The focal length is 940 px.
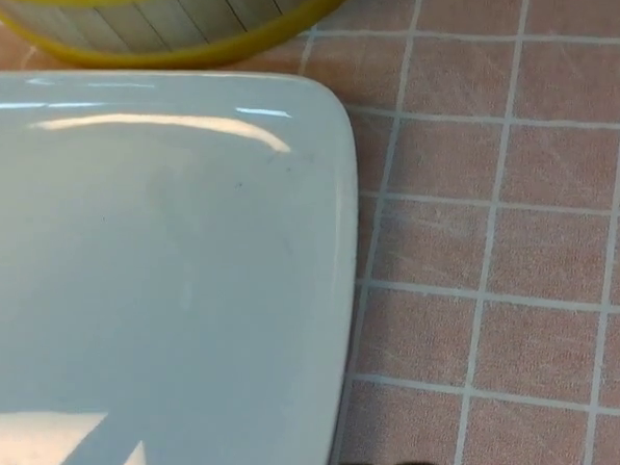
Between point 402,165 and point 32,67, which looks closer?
point 402,165

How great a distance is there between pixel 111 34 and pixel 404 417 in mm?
213

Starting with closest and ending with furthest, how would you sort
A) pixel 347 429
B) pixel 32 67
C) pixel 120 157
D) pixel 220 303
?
pixel 347 429 → pixel 220 303 → pixel 120 157 → pixel 32 67

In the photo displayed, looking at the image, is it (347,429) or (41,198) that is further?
(41,198)

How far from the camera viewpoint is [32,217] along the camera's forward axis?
44.3 centimetres

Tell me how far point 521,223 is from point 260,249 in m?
0.111

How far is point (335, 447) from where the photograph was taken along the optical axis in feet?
1.219

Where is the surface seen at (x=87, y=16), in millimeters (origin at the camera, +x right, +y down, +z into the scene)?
(-95, -93, 420)

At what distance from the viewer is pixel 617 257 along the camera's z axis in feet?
1.204

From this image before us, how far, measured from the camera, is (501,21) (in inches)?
16.44

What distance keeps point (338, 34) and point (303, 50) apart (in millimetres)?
18

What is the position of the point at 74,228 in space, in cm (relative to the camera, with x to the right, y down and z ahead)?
(-10.7, -0.2, 43.6)

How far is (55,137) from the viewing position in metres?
0.453

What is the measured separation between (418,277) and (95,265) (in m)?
0.146

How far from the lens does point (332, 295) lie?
378mm

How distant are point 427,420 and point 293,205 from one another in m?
0.108

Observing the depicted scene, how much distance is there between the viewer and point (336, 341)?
14.50 inches

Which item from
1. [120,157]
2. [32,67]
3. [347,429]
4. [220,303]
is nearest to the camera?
[347,429]

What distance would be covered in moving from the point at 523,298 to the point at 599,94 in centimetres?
9.3

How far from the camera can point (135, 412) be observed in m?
0.396

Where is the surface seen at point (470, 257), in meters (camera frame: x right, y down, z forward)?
(0.066, 0.010, 0.384)

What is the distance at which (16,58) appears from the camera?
0.483 m

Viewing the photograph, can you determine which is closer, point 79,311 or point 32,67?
point 79,311
